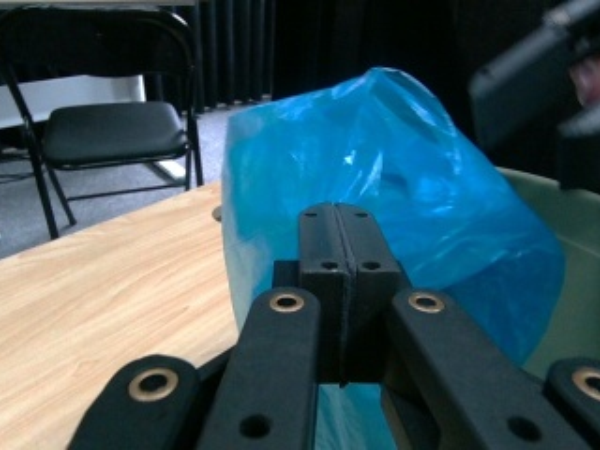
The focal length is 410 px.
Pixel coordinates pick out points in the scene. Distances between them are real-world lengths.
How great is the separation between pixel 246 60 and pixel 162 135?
1.460 m

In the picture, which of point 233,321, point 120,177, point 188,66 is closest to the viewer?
point 233,321

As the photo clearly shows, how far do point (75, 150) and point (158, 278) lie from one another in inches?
30.27

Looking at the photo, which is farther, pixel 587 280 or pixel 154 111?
pixel 154 111

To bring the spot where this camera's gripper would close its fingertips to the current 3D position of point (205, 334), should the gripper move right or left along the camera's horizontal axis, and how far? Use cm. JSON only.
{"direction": "left", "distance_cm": 9.6}

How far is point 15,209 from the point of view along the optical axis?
1.535 metres

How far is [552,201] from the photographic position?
25.0cm

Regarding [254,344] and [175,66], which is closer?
[254,344]

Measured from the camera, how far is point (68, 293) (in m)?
0.401

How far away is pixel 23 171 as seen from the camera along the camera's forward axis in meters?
1.739

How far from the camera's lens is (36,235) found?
142.0 cm

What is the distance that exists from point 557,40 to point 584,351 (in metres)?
0.192

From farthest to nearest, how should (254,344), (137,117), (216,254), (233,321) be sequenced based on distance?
(137,117) > (216,254) > (233,321) > (254,344)

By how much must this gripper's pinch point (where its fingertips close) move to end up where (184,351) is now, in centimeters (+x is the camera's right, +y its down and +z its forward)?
(-11.1, 10.6, 24.5)

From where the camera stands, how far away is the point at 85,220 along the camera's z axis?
148.4cm

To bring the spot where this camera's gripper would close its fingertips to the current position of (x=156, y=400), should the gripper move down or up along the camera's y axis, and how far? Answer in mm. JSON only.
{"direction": "down", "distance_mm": 16}

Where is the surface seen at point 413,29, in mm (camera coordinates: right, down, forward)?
(352, -610, 1263)

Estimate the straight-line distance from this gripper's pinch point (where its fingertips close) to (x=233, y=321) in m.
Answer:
0.300

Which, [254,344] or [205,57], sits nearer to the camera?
[254,344]

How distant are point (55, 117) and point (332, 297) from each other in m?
1.365

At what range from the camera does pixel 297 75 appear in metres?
1.435

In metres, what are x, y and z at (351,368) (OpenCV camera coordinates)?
(0.010, 0.029, 0.083)

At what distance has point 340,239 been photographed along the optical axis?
0.295 ft

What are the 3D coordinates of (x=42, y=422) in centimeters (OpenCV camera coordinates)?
(-19.1, 14.6, 29.4)

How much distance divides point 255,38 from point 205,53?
335 mm

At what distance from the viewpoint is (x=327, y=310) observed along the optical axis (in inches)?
3.12

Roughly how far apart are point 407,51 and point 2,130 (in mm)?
1729
